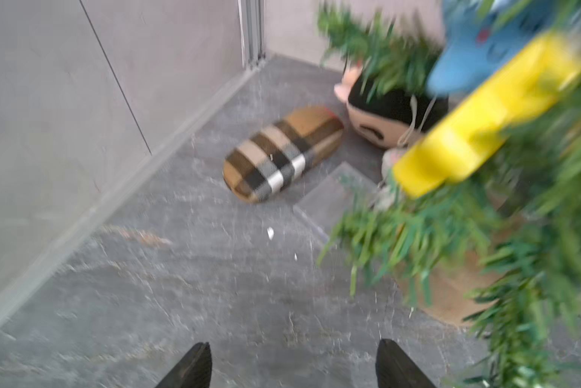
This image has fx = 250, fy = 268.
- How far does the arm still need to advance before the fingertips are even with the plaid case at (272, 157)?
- 192 millimetres.
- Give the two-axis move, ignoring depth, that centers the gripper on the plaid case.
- Left 21 millimetres, then up 22 millimetres.
